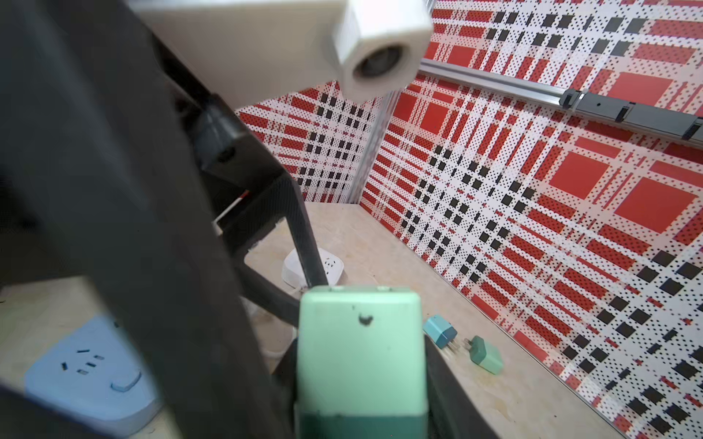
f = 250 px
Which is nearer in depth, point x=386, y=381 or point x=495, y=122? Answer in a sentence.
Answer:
Looking at point x=386, y=381 and point x=495, y=122, the camera sits closer to point x=386, y=381.
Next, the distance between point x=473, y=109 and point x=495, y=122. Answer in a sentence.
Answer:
The segment joining point x=473, y=109 and point x=495, y=122 has a length of 6.7 centimetres.
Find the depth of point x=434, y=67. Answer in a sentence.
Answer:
The z-distance from the camera to point x=434, y=67 is 68.4 centimetres.
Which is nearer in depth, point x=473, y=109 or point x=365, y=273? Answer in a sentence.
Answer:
The nearer to the camera, of point x=473, y=109 and point x=365, y=273, is point x=365, y=273.
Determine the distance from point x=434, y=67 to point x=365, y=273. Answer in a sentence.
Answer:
The vector from point x=434, y=67 to point x=365, y=273 has a length of 56.1 centimetres.
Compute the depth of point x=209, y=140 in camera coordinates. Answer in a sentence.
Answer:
The estimated depth of point x=209, y=140 from the camera is 8.4 centimetres.
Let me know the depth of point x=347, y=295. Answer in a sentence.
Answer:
Point x=347, y=295 lies at roughly 7.8 centimetres from the camera.
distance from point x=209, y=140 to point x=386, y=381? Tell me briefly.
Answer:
Straight-line distance, point x=209, y=140 to point x=386, y=381: 9.2 centimetres.
